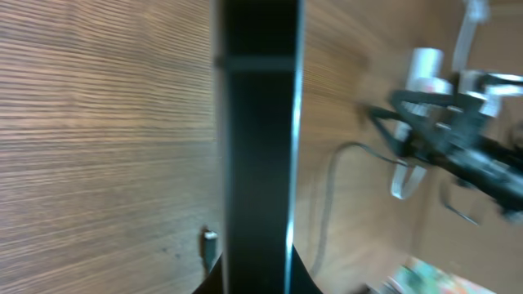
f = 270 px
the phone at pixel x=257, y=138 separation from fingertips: 2.2 in.
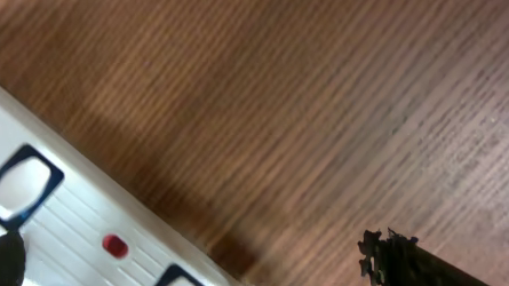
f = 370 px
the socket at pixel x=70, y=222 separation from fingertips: 1.5 in.
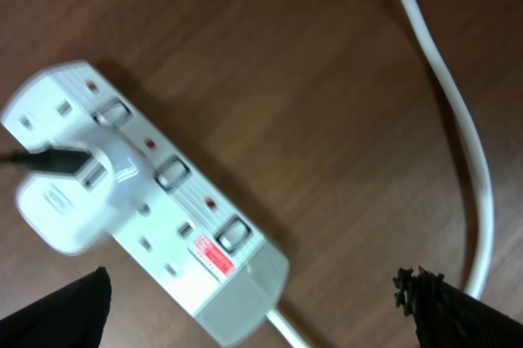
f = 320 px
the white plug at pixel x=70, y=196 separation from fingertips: 4.8 in.
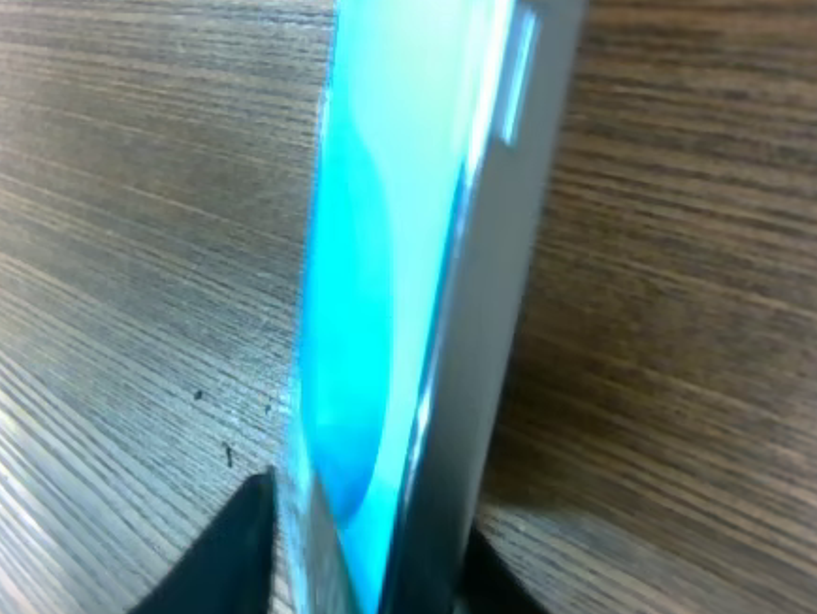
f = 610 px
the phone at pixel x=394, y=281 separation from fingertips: 1.5 in.
